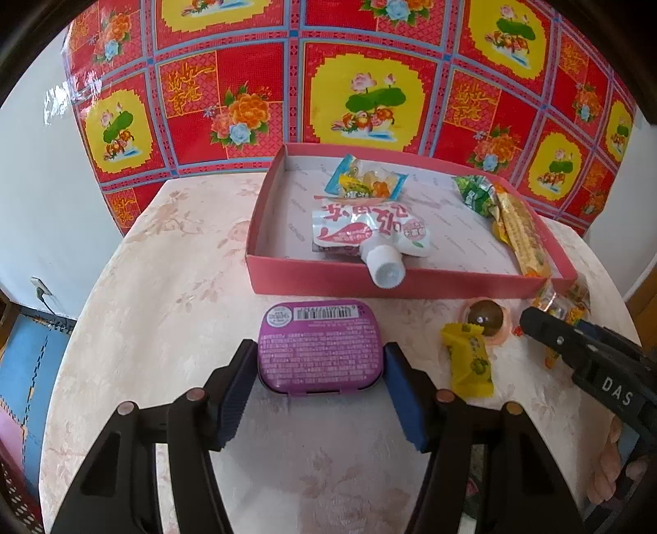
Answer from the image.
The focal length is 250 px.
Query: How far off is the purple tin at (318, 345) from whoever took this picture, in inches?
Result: About 4.3 in.
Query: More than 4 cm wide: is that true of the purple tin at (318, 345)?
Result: yes
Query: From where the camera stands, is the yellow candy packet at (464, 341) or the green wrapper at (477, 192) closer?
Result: Going with the yellow candy packet.
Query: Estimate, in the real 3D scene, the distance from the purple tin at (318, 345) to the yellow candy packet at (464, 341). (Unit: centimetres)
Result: Approximately 7.8 cm.
